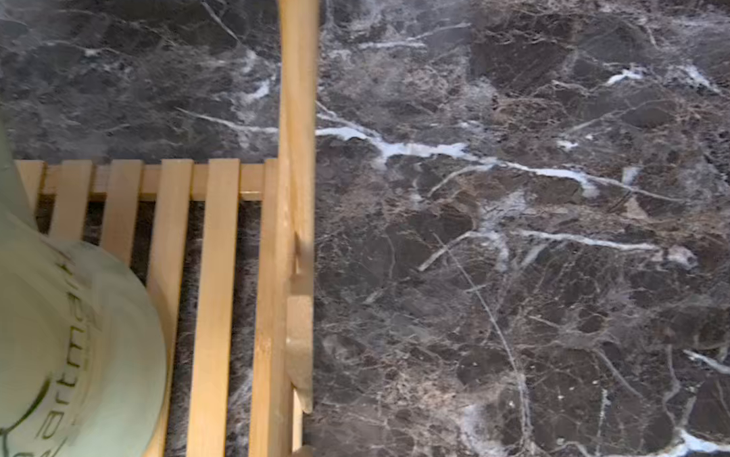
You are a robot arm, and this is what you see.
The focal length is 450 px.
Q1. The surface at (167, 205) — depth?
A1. Approximately 261mm.

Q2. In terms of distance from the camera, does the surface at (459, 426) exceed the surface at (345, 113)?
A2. No.

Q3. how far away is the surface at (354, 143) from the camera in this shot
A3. Approximately 318mm.

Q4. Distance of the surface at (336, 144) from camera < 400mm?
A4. Yes.

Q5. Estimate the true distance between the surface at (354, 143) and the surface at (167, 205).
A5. Approximately 130mm.

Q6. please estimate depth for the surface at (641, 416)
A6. Approximately 274mm.

